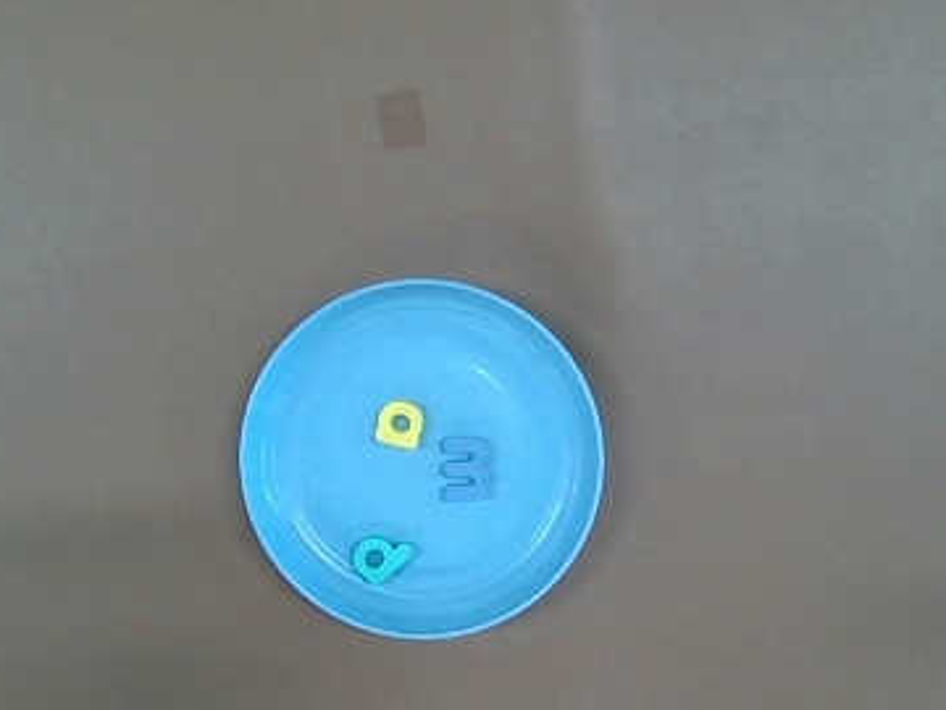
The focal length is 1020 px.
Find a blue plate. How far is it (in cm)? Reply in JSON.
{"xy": [421, 461], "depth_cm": 57.4}
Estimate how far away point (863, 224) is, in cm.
55.5
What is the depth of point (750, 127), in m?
0.549
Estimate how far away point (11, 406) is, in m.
0.578
